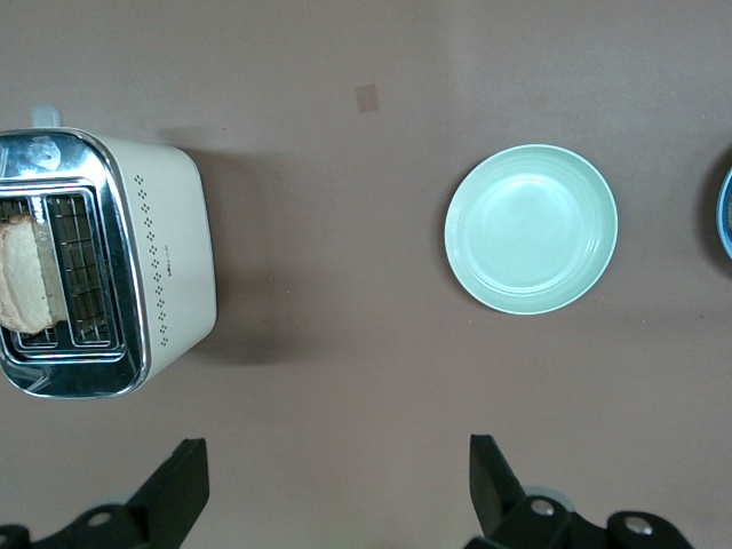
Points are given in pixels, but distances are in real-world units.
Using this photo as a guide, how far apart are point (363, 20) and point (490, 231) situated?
28.5 centimetres

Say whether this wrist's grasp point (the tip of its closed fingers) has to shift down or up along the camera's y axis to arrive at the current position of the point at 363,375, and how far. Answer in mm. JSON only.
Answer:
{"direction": "down", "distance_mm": 66}

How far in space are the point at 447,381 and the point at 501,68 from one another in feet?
1.273

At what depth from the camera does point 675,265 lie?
21.07 inches

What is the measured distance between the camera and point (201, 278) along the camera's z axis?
1.711 ft

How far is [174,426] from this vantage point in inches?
24.64

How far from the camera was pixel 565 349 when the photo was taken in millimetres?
565

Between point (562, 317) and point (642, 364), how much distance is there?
0.122 m

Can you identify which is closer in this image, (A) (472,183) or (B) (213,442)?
(A) (472,183)

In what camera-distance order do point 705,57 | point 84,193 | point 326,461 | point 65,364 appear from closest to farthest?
point 84,193 → point 65,364 → point 705,57 → point 326,461

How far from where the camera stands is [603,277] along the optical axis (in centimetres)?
54.4

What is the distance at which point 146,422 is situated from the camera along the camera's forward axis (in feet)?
2.059

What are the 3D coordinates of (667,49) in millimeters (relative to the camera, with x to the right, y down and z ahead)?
(331, -255, 489)

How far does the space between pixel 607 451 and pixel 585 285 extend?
0.239 m

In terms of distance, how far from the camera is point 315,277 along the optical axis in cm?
56.7

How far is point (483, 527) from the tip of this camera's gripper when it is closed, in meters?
0.057

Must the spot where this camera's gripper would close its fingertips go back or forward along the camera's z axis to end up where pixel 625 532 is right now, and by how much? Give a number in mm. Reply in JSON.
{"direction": "back", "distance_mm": 71}

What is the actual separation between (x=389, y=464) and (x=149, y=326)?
0.376m

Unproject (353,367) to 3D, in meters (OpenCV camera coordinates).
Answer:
(-0.021, 0.117, 0.589)

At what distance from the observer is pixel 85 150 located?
0.372 metres

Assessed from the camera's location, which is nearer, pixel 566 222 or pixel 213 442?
pixel 566 222

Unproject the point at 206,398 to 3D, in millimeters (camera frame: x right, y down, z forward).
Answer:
(-227, 166, 613)

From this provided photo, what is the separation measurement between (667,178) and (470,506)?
0.495 m

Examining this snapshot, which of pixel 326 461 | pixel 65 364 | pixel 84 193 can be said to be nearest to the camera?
pixel 84 193

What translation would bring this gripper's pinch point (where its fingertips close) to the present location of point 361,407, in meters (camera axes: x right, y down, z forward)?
(0.000, 0.112, 0.436)

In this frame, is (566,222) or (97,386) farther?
(566,222)

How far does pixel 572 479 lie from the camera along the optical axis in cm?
60.2
